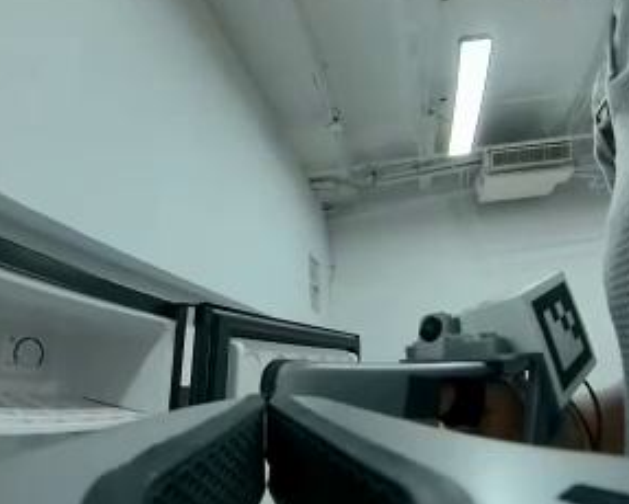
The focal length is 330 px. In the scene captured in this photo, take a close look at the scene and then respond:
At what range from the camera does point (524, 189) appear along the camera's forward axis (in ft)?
11.452

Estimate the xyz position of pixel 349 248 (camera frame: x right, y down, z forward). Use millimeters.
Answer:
(416, -37, 3939)

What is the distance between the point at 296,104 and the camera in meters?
2.461

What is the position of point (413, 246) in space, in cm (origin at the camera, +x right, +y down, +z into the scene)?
(113.8, -5.8, 382.2)

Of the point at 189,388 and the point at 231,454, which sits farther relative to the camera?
the point at 189,388

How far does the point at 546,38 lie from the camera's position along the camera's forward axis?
7.293 feet

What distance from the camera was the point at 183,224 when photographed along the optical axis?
4.292 feet

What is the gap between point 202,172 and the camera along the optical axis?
1.481m

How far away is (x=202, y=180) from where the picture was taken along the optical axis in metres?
1.474

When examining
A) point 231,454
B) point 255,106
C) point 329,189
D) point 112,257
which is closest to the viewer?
point 231,454

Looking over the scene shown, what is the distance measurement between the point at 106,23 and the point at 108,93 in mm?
288

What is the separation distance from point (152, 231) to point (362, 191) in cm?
303.4

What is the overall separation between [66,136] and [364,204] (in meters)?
3.580

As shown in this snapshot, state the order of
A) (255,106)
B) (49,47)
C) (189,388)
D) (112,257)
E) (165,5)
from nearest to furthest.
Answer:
(189,388) → (49,47) → (112,257) → (165,5) → (255,106)

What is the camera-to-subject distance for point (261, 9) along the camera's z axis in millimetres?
1704

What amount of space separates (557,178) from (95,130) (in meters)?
4.183

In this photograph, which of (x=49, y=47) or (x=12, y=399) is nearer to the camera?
(x=12, y=399)

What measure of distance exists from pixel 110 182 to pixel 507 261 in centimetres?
389.5

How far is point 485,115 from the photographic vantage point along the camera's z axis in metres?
3.015

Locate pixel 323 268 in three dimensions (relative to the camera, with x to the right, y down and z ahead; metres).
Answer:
(0.096, 0.178, 3.572)

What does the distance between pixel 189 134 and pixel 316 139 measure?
5.461ft

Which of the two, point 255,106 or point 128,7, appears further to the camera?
point 255,106

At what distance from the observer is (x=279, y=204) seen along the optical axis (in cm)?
246.0
